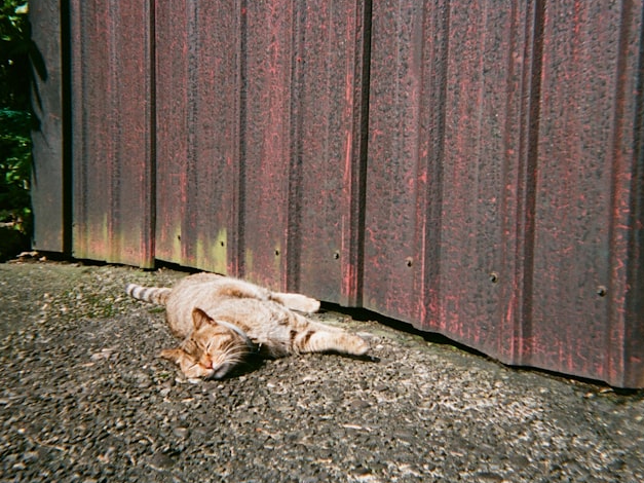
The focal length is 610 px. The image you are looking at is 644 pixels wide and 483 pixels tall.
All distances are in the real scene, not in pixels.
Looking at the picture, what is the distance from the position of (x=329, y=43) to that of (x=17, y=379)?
2.14 m

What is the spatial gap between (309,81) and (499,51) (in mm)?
1090

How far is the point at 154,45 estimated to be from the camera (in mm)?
4085

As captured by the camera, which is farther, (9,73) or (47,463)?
(9,73)

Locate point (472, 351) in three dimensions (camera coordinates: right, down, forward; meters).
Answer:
(0.67, 0.49, 2.73)

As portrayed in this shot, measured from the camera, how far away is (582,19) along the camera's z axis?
2.25 metres

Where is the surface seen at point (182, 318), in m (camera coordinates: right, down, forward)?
(-0.71, 0.39, 3.08)

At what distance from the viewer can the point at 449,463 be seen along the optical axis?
1.88m

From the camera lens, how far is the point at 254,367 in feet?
9.04

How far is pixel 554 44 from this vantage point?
235 centimetres

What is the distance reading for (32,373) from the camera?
254 cm

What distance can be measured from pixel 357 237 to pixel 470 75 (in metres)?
0.97

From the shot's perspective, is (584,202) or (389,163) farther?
(389,163)

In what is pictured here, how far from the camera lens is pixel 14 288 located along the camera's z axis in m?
3.86

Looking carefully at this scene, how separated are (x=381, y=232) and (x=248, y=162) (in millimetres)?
1034

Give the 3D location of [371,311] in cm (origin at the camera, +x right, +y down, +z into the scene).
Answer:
(25, 36, 318)

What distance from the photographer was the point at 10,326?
10.2ft

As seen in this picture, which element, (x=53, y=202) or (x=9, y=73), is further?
(x=9, y=73)

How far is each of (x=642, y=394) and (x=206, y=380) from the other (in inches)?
65.5

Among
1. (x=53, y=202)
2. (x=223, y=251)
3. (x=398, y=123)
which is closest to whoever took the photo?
(x=398, y=123)

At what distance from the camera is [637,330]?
2208 millimetres

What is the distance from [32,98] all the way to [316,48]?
8.69 feet

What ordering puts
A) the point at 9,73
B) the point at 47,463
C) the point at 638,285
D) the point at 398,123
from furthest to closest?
the point at 9,73
the point at 398,123
the point at 638,285
the point at 47,463
